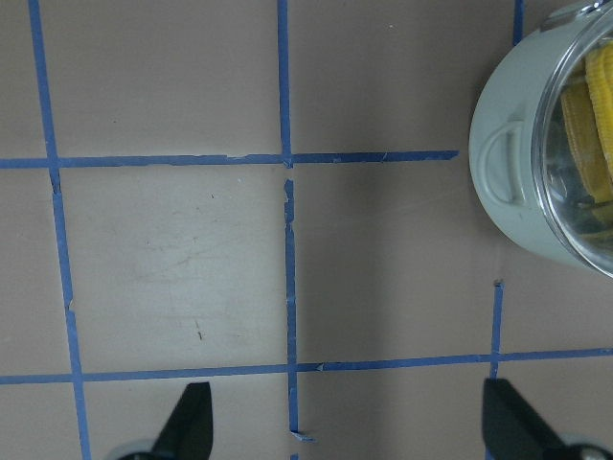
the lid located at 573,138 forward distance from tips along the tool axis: 305 mm
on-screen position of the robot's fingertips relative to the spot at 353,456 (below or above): above
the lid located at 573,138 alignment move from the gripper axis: right: 258 mm and up: 121 mm
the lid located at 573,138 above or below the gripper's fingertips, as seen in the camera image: above
